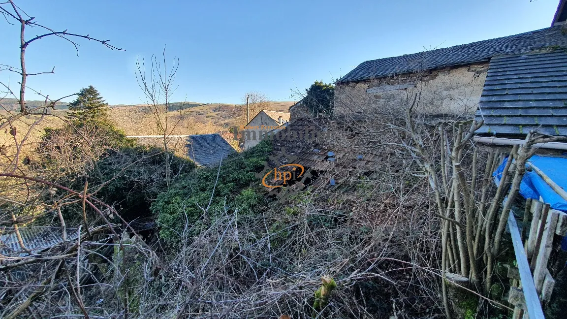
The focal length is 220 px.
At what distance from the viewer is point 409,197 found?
423cm

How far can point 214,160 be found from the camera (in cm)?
1552

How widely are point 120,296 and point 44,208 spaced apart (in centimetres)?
146

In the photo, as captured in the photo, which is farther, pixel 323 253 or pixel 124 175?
pixel 124 175

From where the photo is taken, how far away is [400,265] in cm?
362

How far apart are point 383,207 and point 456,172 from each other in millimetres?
1990

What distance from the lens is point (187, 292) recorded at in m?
3.35

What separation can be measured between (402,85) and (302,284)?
10494mm

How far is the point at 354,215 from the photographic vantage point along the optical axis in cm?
443

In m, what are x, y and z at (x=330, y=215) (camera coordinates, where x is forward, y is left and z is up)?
(4.56, -0.99, -1.17)

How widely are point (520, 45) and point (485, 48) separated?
54.3 inches

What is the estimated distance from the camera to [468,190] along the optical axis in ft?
9.41

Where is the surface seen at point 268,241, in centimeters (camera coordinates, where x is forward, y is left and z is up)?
(429, 28, -161)

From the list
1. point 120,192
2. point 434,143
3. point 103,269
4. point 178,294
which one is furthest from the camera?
point 120,192

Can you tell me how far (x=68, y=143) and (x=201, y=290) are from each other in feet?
28.1

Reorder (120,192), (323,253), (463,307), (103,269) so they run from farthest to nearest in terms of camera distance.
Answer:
(120,192) → (103,269) → (323,253) → (463,307)

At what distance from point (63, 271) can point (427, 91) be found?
12.2 m

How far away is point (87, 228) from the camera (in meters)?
1.60

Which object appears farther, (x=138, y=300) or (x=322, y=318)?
(x=138, y=300)

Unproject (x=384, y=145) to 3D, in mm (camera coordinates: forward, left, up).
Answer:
(4555, -2106, 292)

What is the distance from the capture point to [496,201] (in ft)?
7.86

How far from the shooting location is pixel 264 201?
21.0 feet

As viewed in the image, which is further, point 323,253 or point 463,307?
point 323,253
